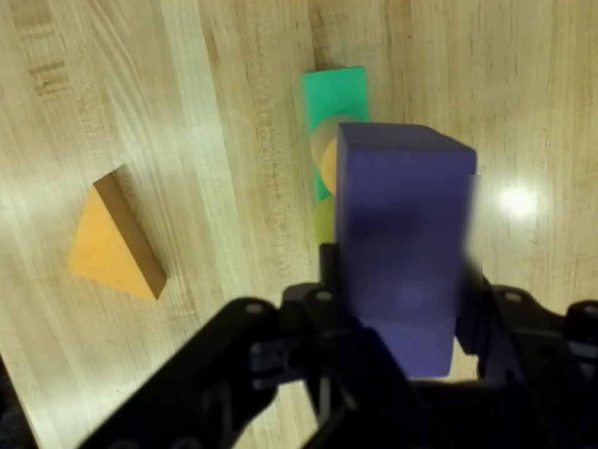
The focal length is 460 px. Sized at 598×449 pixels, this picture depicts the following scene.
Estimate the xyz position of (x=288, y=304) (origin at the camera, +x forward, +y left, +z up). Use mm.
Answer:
(129, 3, -23)

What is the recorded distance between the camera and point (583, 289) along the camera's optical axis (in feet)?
1.42

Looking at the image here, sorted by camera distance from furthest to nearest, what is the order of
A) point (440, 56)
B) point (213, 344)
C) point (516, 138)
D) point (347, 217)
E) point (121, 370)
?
point (121, 370)
point (516, 138)
point (440, 56)
point (347, 217)
point (213, 344)

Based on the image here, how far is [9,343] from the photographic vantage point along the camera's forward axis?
0.42 meters

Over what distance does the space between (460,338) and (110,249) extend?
28.5 centimetres

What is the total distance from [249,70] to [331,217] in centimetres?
15.1

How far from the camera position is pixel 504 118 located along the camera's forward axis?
0.37 metres

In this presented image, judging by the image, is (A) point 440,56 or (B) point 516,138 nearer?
(A) point 440,56

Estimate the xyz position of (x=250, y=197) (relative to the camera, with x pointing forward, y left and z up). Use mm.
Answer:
(386, 41, 22)

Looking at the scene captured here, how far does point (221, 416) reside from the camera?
0.315ft

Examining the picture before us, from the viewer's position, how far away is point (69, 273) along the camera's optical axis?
0.40 m

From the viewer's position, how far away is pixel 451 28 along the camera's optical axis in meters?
0.35

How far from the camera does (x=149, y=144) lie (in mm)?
368

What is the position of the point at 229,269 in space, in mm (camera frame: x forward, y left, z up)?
(405, 61, -40)

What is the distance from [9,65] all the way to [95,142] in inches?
3.09

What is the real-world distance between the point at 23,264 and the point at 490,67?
1.376ft

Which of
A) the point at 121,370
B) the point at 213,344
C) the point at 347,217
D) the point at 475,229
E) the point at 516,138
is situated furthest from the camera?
the point at 121,370

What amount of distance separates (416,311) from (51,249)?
0.35 m

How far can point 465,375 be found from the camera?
45.4 centimetres

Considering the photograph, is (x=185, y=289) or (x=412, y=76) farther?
(x=185, y=289)

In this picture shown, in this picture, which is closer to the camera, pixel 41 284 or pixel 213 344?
pixel 213 344

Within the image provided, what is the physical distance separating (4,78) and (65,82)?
0.04m

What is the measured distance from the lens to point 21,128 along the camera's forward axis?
36.0 centimetres
